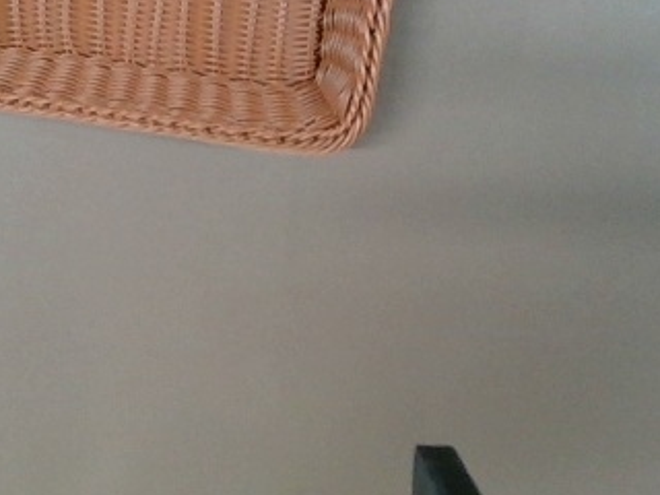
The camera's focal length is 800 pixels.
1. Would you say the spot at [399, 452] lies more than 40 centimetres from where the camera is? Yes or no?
yes
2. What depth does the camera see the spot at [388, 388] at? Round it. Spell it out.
sixty-seven centimetres
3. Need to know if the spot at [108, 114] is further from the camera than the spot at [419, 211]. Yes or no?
no
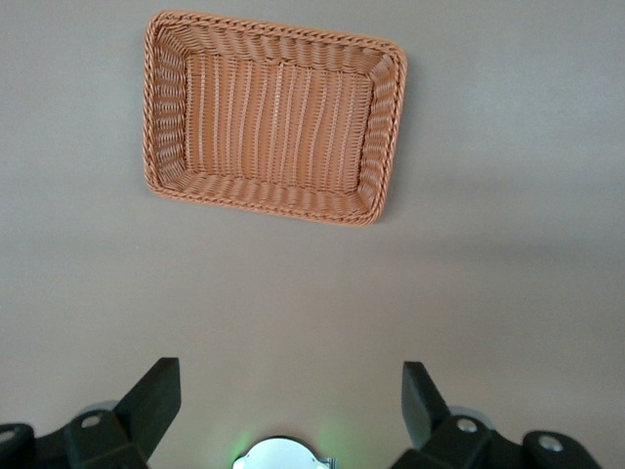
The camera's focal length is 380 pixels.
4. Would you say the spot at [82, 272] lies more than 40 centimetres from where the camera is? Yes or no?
yes
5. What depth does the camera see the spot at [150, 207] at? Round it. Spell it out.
sixty-one centimetres
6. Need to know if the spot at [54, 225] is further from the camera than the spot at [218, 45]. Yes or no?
yes
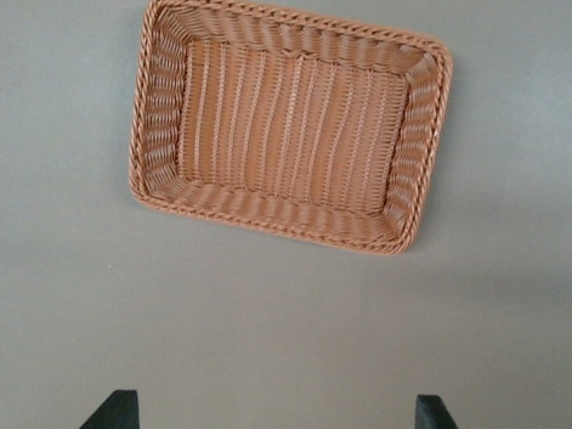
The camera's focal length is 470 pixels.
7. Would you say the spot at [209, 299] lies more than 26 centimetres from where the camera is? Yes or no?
yes
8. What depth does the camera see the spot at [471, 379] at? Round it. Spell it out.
sixty-two centimetres
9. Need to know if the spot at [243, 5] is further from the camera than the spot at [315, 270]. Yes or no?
no
